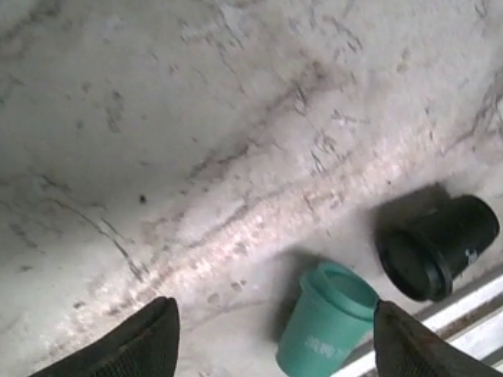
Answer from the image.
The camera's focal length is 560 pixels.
Suppose the robot spins its wrist half a turn around the camera's viewing axis. Would the black capsule at [440, 245] then appear right or left of the teal capsule at [326, 321]? Left.
Cropping slivers off the image's lower edge, which object is lost sooner, the black capsule at [440, 245] or the teal capsule at [326, 321]? The teal capsule.
In the camera image, does the black capsule at [440, 245] fail to be on the gripper's right? No.
